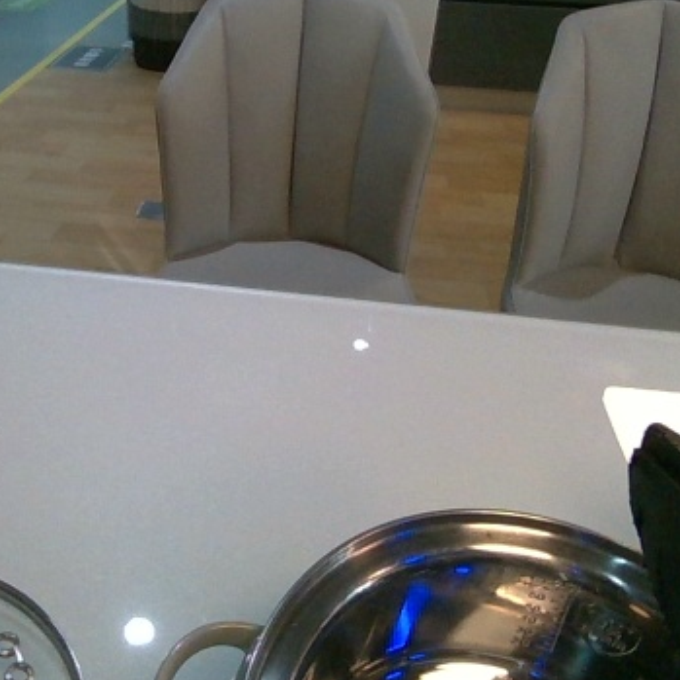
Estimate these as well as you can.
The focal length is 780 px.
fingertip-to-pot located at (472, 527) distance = 30 cm
